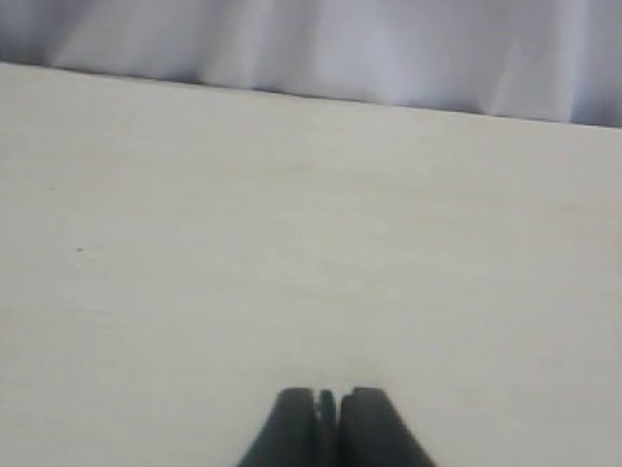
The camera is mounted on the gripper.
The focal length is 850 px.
> Which one is more in the foreground, point 185,93 or point 54,197?
Point 54,197 is in front.
> Depth comparison between point 552,190 and point 285,438: which is farther?
Point 552,190 is deeper.
> distance from point 597,302 to point 185,93 in mm?
The distance is about 396 mm.
> Depth estimate for point 597,302, please. I need it in mm.
That's 471 mm.
> How far is point 119,133 from where the picture was taken in mm?
Approximately 657 mm.
